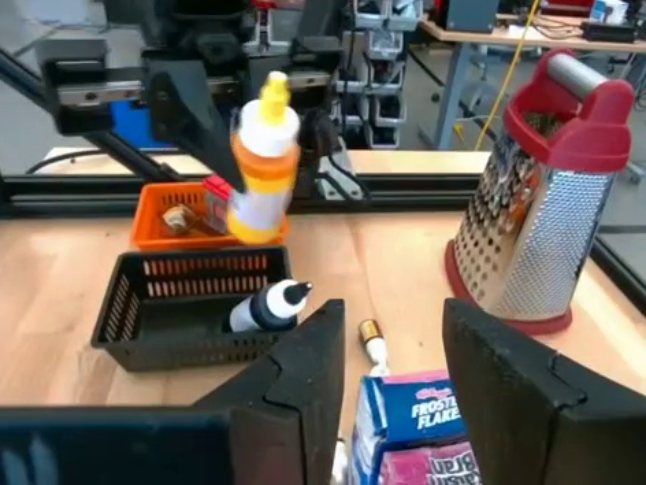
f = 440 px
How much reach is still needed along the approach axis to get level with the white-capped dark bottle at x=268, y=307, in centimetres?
It's 20 cm.
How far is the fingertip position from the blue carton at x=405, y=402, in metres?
About 0.14 m.
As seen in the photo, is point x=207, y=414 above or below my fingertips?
In the photo, point x=207, y=414 is below the fingertips.
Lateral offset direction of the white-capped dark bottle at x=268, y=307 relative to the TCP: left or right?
Easy: left.
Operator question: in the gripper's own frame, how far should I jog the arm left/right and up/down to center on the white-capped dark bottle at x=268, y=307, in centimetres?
Go 7 cm to the left and 11 cm down.
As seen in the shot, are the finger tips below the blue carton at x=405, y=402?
No.
